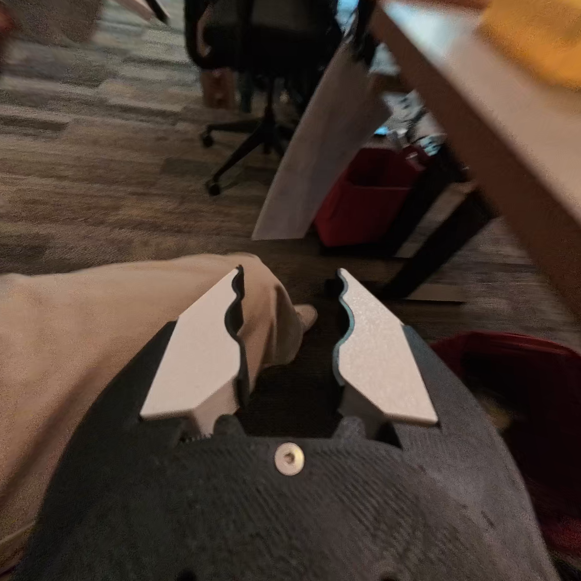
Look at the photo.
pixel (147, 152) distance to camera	120.7 centimeters
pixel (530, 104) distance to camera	18.9 centimeters
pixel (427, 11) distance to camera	33.5 centimeters
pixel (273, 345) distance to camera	28.2 centimeters
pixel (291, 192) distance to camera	64.3 centimeters
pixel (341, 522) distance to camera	4.2 centimeters
